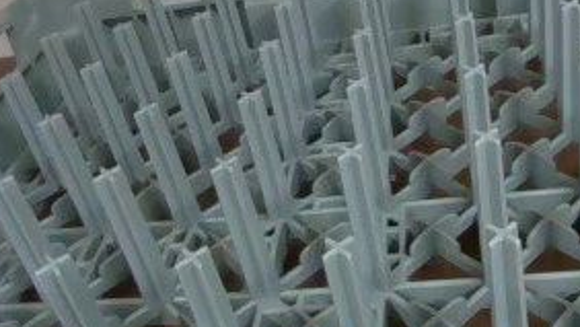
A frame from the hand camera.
### Tell me the distance from the viewpoint to the surface at (323, 142). Tell me briefly.
41.5 centimetres, roughly.

### How far off is the surface at (190, 212) from whoever took this picture? Tell me briefly.
Maybe 37.4 centimetres.

### Looking at this photo, what's the depth of the surface at (25, 299)? Tell me briefly.
Somewhere near 37.6 centimetres.

### How far back from the surface at (241, 274) is the surface at (188, 91) along the optical axis? Tell me briefly.
Roughly 9.3 centimetres.

### What's the straight distance from the surface at (307, 77) over to the surface at (323, 142)? Tell me briefly.
7.4 centimetres

### Between the surface at (190, 212) and the surface at (25, 299), what's the distance? Tell me briefly.
Just about 9.9 centimetres.

